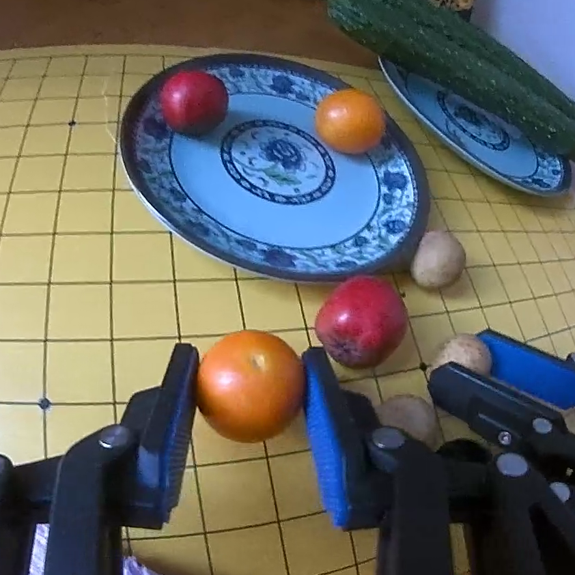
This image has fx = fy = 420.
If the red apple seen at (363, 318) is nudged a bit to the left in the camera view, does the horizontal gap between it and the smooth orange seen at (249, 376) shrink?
yes
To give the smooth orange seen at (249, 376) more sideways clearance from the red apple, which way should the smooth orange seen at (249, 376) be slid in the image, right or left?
left
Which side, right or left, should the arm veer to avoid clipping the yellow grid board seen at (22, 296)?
right
